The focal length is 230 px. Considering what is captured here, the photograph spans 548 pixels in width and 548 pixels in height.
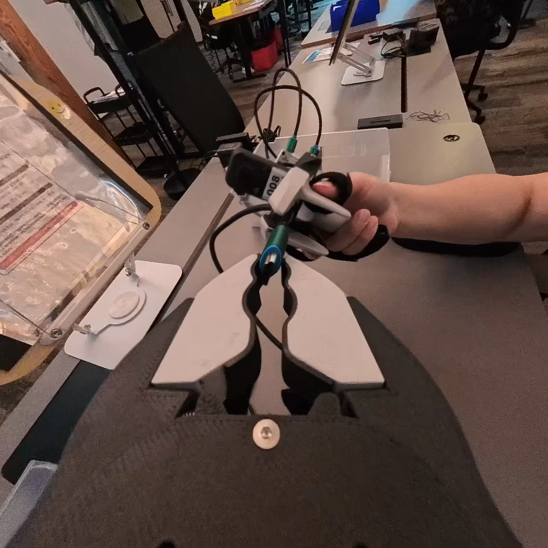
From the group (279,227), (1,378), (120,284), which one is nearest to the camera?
(279,227)

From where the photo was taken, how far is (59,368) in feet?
1.37

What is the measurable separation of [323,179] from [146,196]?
341 millimetres

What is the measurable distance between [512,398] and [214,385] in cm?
37.0

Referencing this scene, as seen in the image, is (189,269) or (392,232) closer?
(392,232)

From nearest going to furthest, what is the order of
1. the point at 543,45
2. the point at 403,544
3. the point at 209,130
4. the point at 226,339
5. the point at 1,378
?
the point at 403,544, the point at 226,339, the point at 1,378, the point at 209,130, the point at 543,45

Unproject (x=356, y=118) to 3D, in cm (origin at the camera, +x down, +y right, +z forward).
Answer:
(-53.9, 28.5, 79.5)

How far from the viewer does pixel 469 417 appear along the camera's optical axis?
0.26 m

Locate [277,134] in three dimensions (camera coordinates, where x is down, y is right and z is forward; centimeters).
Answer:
(-44.9, 1.2, 73.9)

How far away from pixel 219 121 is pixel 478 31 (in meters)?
1.74

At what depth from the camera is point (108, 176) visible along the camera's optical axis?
35.7 cm

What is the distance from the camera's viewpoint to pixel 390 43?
1159 mm

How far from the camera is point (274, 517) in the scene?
0.04m

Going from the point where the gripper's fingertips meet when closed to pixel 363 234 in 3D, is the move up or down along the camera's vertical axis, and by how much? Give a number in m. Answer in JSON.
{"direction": "up", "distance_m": 0.031}

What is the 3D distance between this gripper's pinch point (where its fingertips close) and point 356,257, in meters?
0.13

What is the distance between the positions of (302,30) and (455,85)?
19.133ft

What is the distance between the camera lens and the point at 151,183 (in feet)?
7.73

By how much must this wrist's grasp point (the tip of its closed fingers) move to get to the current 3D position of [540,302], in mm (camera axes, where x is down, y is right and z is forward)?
(48, 367, 172)

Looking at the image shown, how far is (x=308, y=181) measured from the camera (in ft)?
0.62

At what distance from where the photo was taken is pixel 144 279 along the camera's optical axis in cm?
50.4

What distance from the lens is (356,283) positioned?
0.39 m

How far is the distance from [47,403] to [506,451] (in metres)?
0.64

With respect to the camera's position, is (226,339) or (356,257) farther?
(356,257)

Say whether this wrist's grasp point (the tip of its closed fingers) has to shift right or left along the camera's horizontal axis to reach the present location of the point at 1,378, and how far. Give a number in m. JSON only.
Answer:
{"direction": "left", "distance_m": 0.302}

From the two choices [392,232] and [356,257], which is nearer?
[356,257]

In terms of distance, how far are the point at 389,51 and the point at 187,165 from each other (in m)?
2.00

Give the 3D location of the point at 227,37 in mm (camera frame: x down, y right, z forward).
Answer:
(-3627, -719, 3522)
